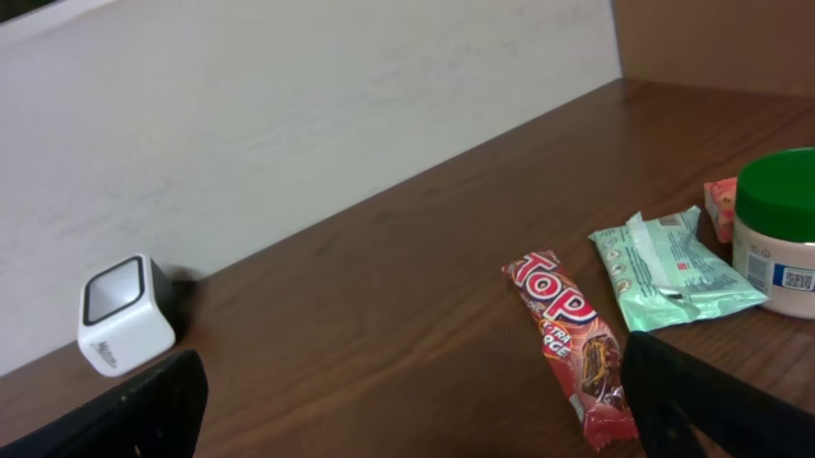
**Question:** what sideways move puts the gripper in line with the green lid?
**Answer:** Right 7.8 inches

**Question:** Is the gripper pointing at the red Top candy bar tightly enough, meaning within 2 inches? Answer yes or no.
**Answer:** No

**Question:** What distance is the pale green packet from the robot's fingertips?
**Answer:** 8.9 inches

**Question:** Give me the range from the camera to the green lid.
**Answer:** 8.6 inches

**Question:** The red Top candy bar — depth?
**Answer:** 8.8 inches

